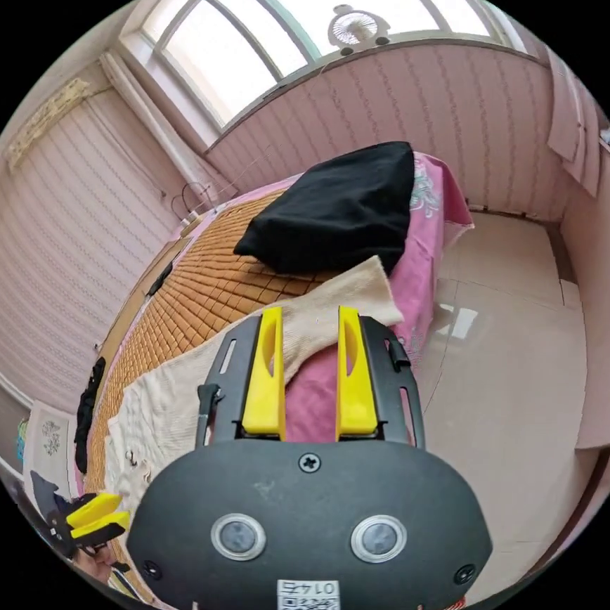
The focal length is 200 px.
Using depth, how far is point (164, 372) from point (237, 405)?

36.9 cm

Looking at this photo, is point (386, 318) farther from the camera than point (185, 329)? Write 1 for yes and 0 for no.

0

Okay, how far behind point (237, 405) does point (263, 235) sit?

20.6 cm

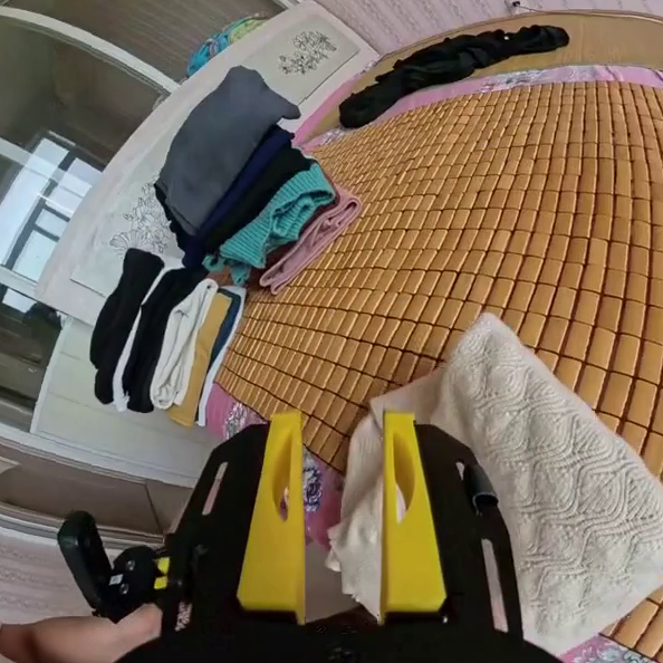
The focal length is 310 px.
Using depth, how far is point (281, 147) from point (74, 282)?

82.7 cm

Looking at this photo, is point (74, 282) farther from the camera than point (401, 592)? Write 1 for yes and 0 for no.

1

